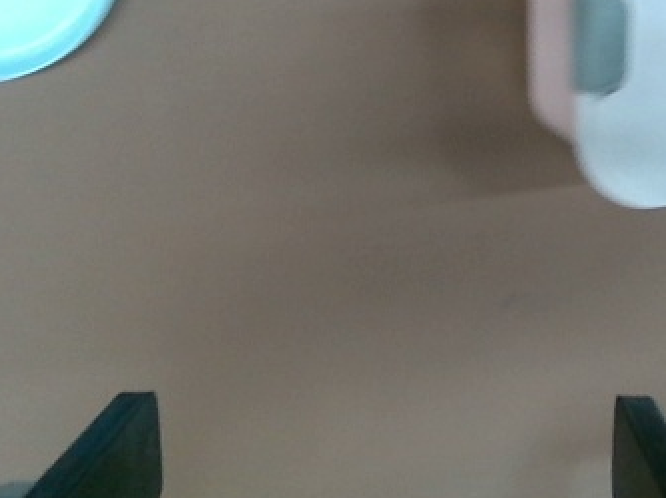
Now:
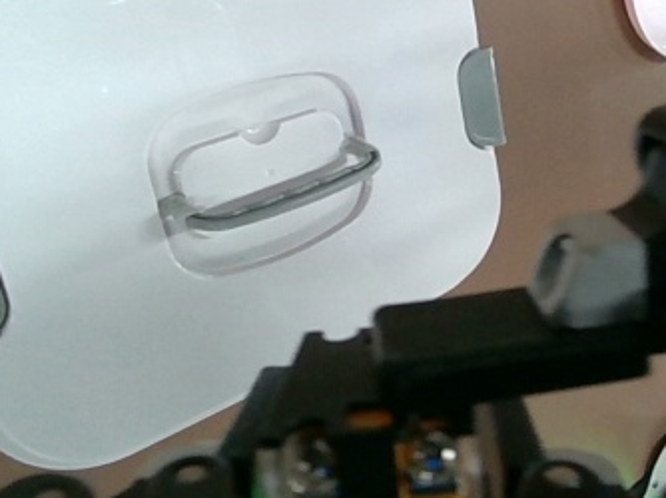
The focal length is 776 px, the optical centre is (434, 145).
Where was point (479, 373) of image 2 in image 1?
moved
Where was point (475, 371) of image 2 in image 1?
moved
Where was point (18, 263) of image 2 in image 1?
[640, 42]
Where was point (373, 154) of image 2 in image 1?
out of view
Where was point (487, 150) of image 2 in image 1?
out of view
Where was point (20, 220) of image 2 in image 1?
[650, 12]
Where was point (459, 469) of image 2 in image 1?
moved
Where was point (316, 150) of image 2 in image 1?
out of view
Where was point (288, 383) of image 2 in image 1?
on the gripper
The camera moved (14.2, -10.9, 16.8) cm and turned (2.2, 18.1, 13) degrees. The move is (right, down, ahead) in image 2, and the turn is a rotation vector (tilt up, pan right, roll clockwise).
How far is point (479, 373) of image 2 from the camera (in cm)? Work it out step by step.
In image 1: it moved, so can't triangulate
Estimated depth ≈ 11.5 cm
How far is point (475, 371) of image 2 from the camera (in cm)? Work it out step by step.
In image 1: it moved, so can't triangulate
Estimated depth ≈ 11.5 cm
